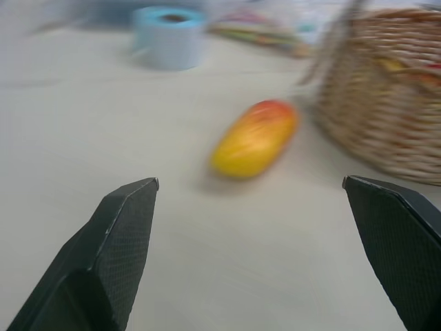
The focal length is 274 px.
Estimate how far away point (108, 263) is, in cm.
6.0
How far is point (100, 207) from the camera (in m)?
0.070
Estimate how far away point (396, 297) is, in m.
0.071
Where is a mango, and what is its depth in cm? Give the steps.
Pixel: (255, 138)
Edges: (233, 124), (278, 156)
Span in the image = sqrt((278 - 233)^2 + (156 - 124)^2) = 55 px
Real span: about 5.2 cm
Distance = focal length * real span / span in the image = 274 * 5.2 / 55 = 25.9 cm
